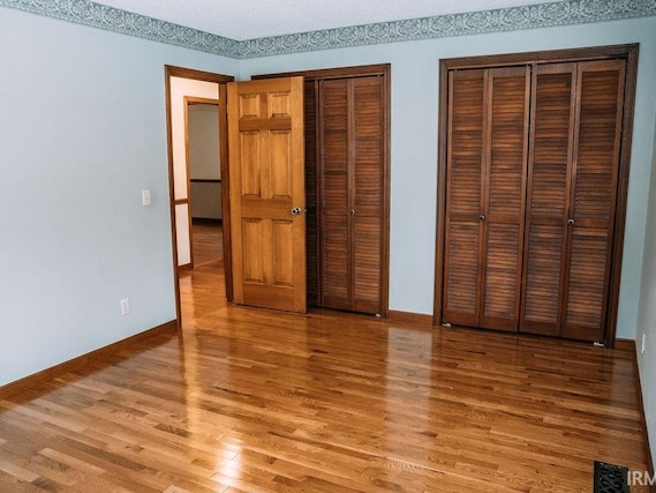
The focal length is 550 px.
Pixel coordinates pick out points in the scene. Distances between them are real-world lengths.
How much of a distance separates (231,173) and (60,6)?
77.3 inches

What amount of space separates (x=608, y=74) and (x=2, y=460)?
4228mm

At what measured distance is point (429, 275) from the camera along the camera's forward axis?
449 centimetres

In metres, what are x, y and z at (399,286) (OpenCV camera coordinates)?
(0.60, 0.34, 4.63)

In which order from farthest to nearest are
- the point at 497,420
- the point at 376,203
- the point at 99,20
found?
the point at 376,203 → the point at 99,20 → the point at 497,420

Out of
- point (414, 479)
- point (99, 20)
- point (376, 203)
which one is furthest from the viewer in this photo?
point (376, 203)

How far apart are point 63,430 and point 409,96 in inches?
131

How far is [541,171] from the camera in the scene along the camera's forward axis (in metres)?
4.00

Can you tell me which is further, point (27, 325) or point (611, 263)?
point (611, 263)

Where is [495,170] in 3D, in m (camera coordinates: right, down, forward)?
(1.25, -0.57, 4.13)

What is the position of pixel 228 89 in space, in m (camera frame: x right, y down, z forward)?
(-0.88, -1.38, 4.80)

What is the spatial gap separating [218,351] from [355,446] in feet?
5.26

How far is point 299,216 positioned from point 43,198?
80.1 inches

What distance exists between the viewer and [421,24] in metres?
4.21

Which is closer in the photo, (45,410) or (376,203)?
(45,410)

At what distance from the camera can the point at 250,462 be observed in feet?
8.23

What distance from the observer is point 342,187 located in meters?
4.73

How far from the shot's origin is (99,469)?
8.06ft

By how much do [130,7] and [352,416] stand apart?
301 cm

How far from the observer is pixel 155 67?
408 cm

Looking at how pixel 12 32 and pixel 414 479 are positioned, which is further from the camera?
pixel 12 32

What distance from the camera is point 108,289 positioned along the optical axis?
3.83 m

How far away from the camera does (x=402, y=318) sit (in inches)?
183
